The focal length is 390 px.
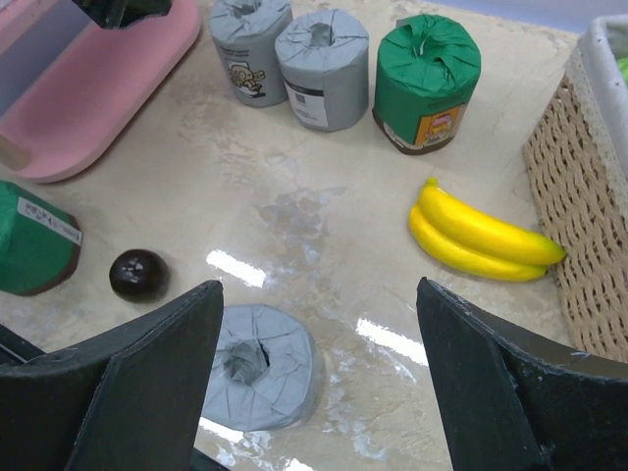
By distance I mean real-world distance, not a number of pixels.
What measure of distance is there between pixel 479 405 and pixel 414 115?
1.287ft

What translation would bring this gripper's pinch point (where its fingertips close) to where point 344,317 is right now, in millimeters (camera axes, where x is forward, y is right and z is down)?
(278, 27, 66)

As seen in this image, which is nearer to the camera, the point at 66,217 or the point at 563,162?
the point at 563,162

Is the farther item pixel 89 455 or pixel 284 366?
pixel 284 366

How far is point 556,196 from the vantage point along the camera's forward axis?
0.40m

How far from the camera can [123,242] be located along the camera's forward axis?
19.56 inches

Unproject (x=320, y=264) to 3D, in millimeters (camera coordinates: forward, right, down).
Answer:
(455, -2, 27)

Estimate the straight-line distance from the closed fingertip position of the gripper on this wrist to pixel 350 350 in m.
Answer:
0.28

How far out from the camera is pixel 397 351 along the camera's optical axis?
0.41 m

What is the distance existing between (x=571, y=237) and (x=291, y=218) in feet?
1.00

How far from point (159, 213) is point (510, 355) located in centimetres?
50.4

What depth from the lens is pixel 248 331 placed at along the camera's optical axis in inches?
12.49

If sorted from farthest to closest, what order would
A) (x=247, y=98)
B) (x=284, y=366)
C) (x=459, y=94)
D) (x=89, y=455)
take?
(x=247, y=98) > (x=459, y=94) > (x=284, y=366) > (x=89, y=455)

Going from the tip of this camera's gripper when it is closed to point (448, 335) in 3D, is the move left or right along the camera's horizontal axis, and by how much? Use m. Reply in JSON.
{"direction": "right", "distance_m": 0.038}

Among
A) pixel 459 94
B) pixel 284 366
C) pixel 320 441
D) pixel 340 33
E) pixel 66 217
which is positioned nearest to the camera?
pixel 284 366

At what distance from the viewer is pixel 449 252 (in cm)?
41.0

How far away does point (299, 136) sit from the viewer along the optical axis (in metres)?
0.53

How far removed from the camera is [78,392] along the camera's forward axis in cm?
6.2

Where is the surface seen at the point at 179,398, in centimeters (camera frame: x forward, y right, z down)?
(10.5, -3.9, 4.3)

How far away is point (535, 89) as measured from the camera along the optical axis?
51.9 centimetres

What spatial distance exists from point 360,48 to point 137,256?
342 mm

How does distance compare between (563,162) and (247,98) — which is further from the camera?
(247,98)

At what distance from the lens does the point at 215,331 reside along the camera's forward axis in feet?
0.46

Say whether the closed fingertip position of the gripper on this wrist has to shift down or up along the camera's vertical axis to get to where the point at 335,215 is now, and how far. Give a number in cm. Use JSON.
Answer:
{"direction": "up", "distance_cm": 5.0}

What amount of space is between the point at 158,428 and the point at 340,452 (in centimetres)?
33.2

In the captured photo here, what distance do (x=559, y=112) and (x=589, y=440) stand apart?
0.42m

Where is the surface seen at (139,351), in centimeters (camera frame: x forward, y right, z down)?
(8.3, -3.9, 2.4)
